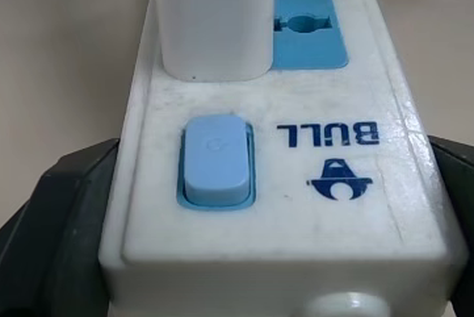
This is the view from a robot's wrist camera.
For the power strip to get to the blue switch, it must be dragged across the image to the left.
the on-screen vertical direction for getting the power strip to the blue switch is up
